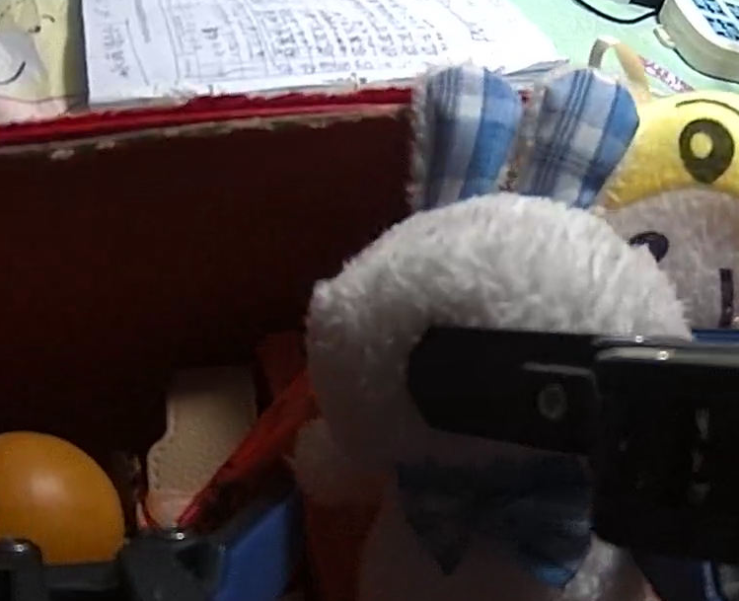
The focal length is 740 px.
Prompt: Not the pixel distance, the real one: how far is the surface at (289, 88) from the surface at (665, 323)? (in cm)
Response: 29.1cm

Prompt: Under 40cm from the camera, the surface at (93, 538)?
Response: yes

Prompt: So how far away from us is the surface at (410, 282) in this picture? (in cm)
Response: 13.2cm

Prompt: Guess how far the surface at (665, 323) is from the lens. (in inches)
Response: 5.0in

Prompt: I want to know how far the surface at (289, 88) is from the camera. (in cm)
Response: 37.5cm

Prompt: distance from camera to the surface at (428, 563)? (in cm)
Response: 14.1cm

